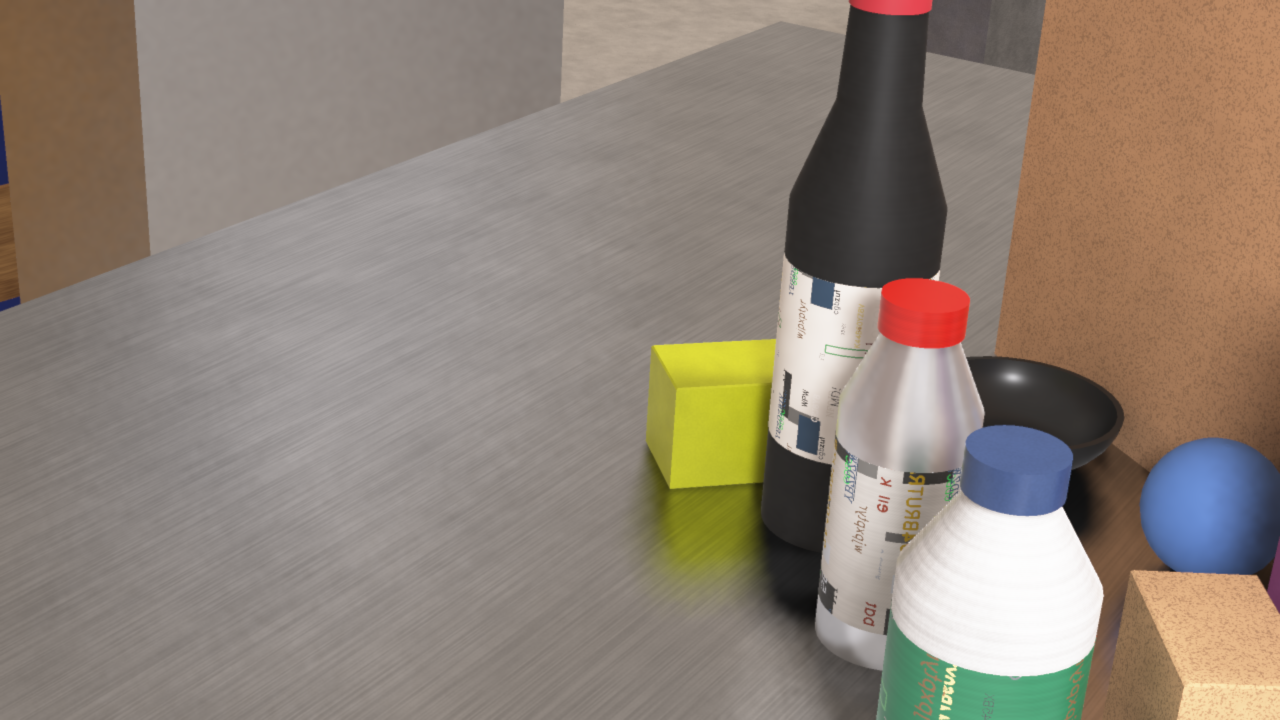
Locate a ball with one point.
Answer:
[1212,508]

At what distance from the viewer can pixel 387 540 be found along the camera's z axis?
723 millimetres

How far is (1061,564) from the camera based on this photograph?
51.5 centimetres

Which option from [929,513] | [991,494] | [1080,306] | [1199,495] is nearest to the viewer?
[991,494]

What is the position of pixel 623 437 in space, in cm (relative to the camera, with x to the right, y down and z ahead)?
(-0.7, 3.4, 81.3)

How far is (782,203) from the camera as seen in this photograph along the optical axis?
1099 mm

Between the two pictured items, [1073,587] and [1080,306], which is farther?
[1080,306]

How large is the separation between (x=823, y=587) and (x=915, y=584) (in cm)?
14.4

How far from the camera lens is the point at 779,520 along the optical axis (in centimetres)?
73.8

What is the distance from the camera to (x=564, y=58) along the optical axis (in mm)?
4295

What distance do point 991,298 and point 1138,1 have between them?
23.6cm

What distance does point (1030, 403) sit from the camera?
84.3 centimetres

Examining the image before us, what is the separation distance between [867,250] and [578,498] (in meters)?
0.169

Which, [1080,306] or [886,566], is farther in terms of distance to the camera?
[1080,306]

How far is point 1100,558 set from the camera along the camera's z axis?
739 millimetres

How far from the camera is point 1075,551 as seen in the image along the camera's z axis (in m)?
0.522

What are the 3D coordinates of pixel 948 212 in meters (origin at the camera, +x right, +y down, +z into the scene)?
(0.184, -0.088, 1.100)

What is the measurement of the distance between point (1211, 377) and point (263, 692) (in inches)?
15.89
